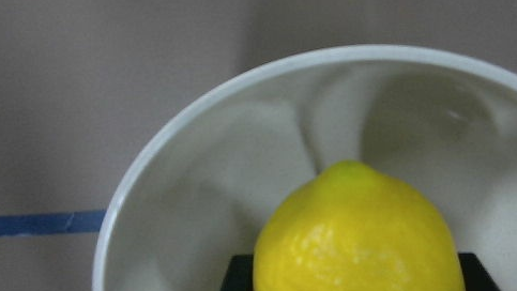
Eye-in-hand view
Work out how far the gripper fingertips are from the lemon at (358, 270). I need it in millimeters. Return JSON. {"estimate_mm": 46}
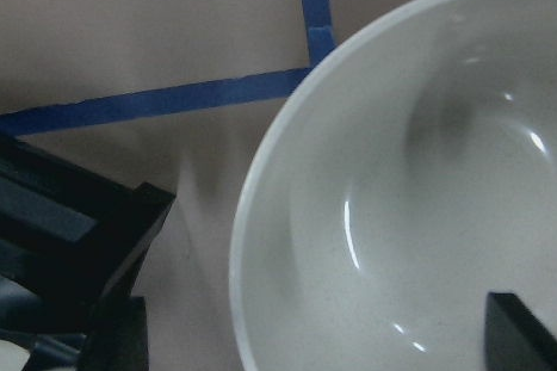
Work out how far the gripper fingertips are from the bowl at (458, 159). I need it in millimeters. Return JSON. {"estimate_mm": 81}
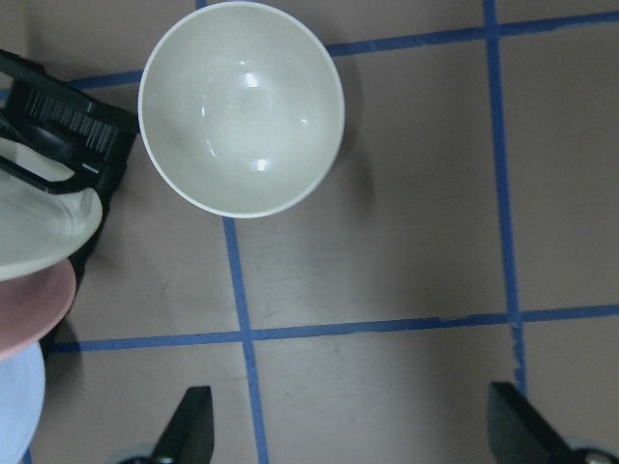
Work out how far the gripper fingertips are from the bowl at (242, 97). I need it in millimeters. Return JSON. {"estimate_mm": 297}
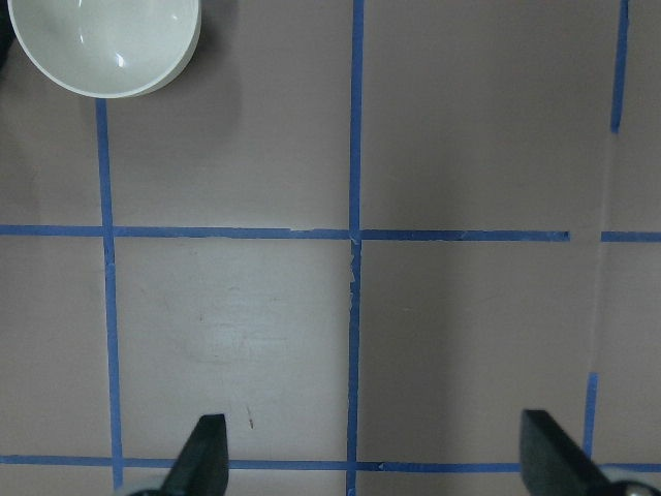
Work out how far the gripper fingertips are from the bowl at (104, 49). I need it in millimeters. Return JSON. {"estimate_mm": 431}
